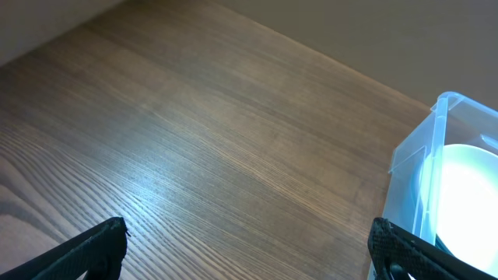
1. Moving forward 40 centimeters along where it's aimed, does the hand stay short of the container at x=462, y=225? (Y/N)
N
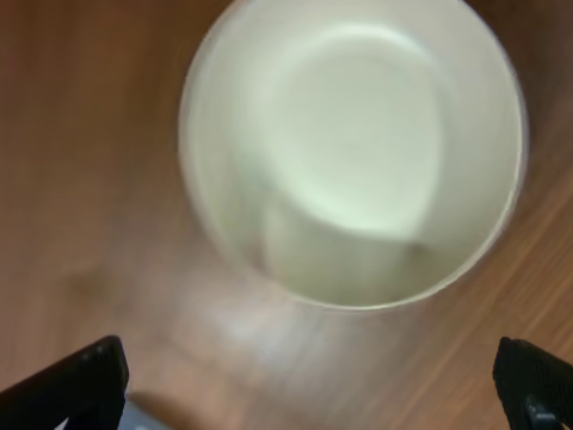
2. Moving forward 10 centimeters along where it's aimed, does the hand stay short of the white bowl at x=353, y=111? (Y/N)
Y
